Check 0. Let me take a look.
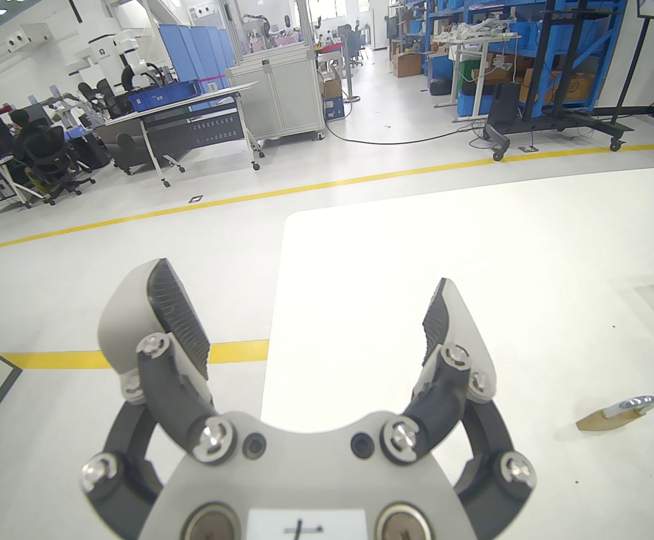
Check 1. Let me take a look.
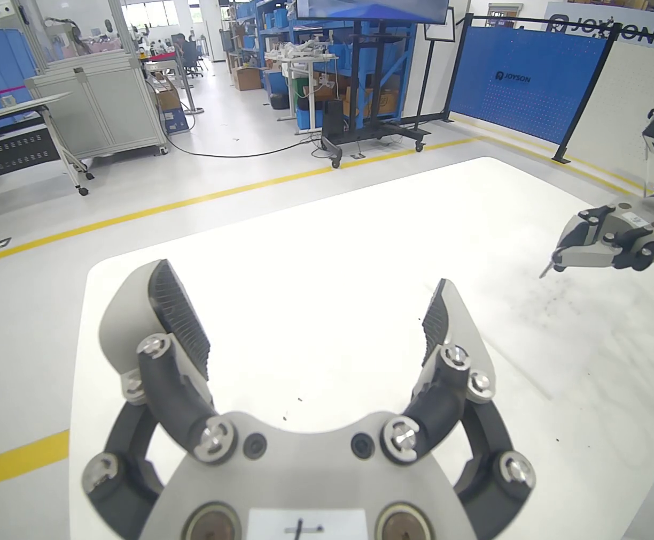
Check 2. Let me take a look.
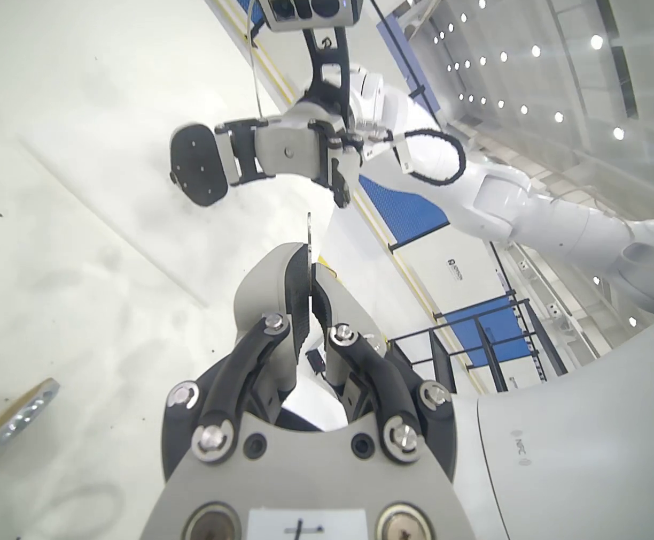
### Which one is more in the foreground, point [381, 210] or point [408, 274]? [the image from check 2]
point [381, 210]

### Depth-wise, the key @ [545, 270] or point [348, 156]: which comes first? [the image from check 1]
Should be the key @ [545, 270].

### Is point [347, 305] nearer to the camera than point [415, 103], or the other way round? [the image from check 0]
Looks like point [347, 305].

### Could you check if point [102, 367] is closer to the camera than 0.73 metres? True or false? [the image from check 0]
false

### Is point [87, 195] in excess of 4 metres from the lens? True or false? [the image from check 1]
false

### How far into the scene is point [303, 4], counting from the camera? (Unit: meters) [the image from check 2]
0.15 metres.

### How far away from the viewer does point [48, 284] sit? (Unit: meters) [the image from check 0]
The depth is 1.84 metres.

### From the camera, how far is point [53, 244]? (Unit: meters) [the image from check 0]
Close to 2.31 metres.

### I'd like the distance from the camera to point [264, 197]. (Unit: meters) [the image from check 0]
About 2.25 metres.

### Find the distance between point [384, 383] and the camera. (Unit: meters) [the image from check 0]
About 0.28 metres.

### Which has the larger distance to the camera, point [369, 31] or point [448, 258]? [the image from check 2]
Point [448, 258], by depth.

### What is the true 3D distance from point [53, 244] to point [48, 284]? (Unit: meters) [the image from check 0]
0.80 metres

